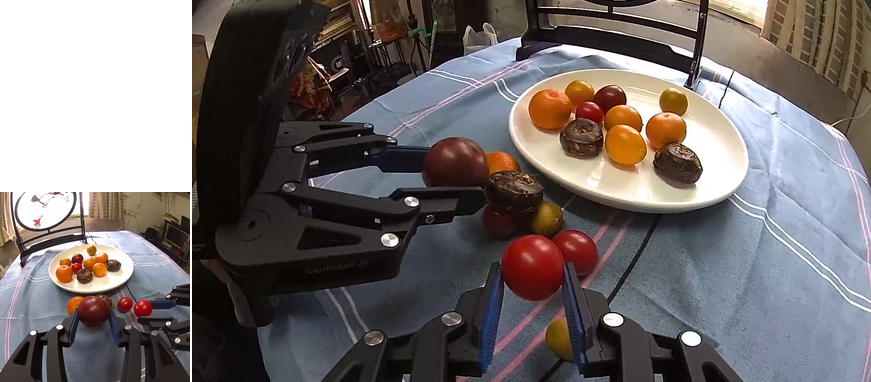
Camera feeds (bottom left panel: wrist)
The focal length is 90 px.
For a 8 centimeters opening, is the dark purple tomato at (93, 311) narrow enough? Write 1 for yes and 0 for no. 1
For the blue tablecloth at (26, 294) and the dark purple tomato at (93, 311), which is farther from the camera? the blue tablecloth
